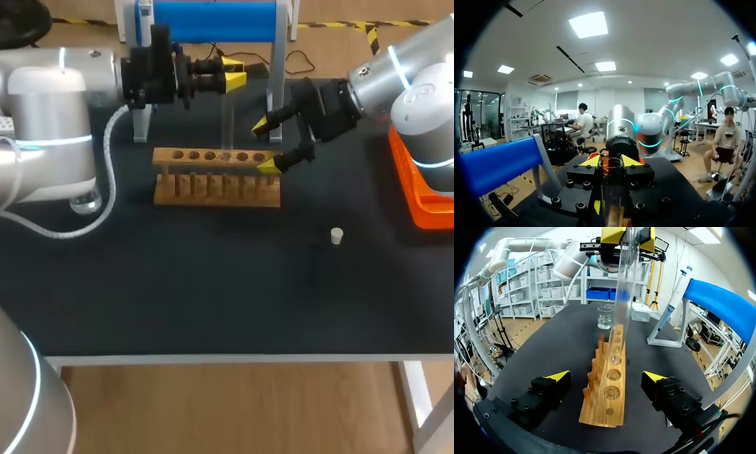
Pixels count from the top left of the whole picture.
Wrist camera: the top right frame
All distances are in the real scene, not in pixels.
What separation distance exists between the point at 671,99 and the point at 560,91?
243.50 inches

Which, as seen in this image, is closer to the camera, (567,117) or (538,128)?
(538,128)

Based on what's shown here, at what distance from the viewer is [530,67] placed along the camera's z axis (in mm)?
2081

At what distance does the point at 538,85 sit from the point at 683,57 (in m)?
5.786

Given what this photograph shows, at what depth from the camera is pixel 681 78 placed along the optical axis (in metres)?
3.315

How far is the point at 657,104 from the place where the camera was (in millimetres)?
5064

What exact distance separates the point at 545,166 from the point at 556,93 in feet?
21.861

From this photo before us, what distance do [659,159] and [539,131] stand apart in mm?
4961

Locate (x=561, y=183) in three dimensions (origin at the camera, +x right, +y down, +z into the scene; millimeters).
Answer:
(-230, 309, 360)

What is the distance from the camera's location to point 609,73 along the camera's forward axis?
11.696 feet

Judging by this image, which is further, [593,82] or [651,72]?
[593,82]

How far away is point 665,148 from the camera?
2.440 m

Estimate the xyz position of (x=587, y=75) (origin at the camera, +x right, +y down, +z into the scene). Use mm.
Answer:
(-869, -1692, 3594)

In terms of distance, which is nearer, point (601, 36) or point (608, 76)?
point (601, 36)

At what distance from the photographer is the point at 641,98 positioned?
510.5 cm

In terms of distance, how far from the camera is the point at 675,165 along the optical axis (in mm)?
1628

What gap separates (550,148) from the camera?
1428mm
